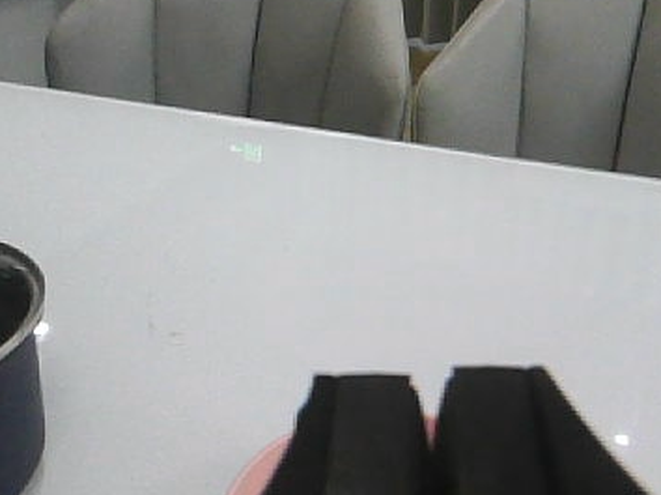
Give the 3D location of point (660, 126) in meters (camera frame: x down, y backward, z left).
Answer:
(-0.149, -1.093, -0.407)

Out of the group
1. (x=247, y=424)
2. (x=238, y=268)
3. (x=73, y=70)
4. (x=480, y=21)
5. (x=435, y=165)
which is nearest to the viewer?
(x=247, y=424)

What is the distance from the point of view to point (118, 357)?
0.575 metres

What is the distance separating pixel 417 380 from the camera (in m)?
0.555

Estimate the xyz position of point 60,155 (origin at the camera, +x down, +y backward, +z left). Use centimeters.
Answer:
(-8.5, -86.9, 24.6)

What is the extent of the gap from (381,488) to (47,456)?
1.441 feet

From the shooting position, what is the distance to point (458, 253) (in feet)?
2.307

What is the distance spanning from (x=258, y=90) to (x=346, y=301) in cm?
69.2

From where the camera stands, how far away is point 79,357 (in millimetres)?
575

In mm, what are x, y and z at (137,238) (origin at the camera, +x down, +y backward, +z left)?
(-8, -718, 146)

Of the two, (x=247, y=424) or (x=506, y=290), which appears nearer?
(x=247, y=424)

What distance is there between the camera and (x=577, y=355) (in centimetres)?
57.8

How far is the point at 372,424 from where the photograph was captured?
0.337 feet

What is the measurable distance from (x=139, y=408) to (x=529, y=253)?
32.4 centimetres

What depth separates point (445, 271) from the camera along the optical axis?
0.678 meters

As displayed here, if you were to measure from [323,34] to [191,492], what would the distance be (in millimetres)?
827

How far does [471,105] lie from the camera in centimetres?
110.6

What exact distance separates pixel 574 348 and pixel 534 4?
65.1 centimetres

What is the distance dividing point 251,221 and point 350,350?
0.661ft

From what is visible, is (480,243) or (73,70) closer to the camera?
(480,243)

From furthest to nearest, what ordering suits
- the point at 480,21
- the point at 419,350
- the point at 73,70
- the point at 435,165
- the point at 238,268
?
1. the point at 73,70
2. the point at 480,21
3. the point at 435,165
4. the point at 238,268
5. the point at 419,350

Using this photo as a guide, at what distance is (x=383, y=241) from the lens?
2.366 feet

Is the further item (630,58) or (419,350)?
(630,58)
